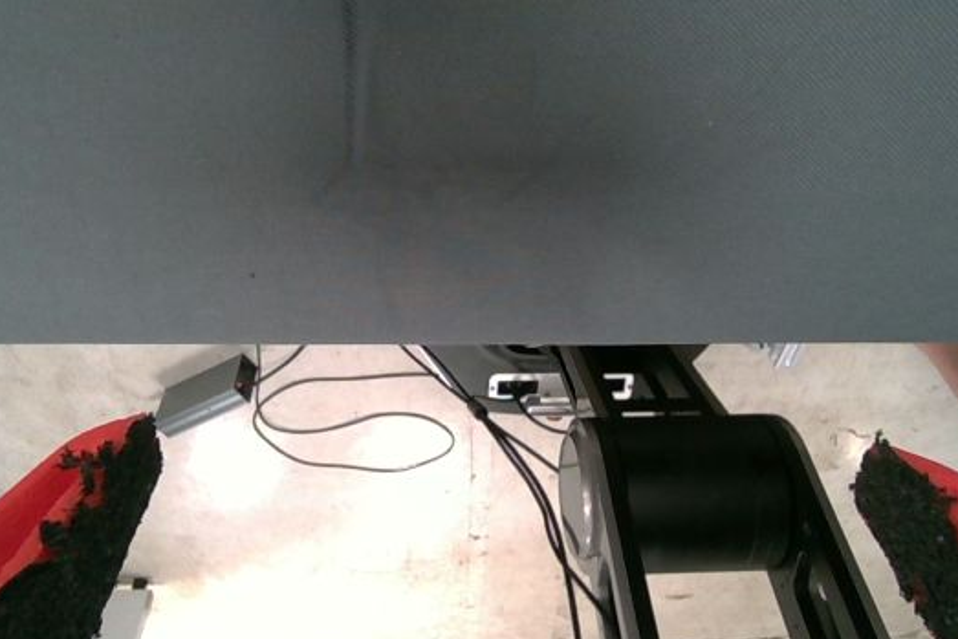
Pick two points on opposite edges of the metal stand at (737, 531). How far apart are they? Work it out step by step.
True span ≈ 18.2 cm
Opposite edges: (586, 572), (830, 507)
Span in the image = √((830 − 586)² + (572 − 507)²) = 253 px
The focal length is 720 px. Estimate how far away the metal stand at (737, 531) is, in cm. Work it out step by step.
Depth = focal length × true span ÷ span in the image = 720 × 18.2 ÷ 253 = 51.8 cm
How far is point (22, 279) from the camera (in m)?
0.224
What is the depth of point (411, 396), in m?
1.584
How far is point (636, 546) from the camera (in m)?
0.497
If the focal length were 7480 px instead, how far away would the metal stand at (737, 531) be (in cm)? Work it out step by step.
Depth = focal length × true span ÷ span in the image = 7480 × 18.2 ÷ 253 = 538.1 cm
